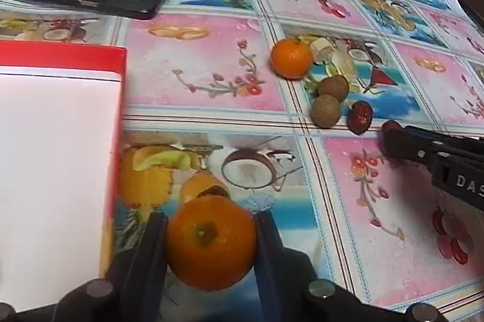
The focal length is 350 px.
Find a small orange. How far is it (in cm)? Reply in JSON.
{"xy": [212, 236], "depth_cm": 10.2}
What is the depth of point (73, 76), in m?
0.23
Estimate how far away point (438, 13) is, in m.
0.49
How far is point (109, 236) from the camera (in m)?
0.14
